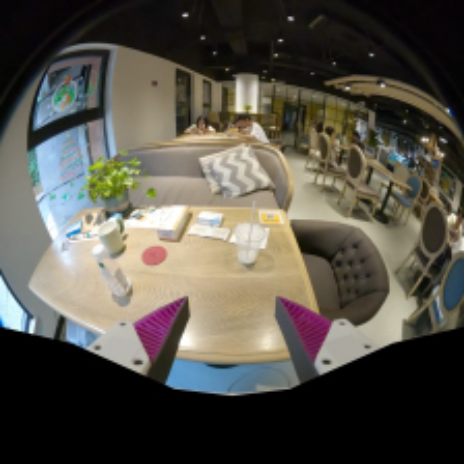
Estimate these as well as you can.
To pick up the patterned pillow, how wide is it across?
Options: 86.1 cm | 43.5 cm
43.5 cm

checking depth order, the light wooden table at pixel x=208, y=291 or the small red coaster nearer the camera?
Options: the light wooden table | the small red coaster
the light wooden table

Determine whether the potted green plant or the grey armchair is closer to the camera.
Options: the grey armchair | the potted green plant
the potted green plant

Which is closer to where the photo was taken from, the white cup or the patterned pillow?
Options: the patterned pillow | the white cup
the white cup

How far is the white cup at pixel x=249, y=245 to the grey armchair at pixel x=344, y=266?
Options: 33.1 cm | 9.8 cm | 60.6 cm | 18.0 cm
60.6 cm

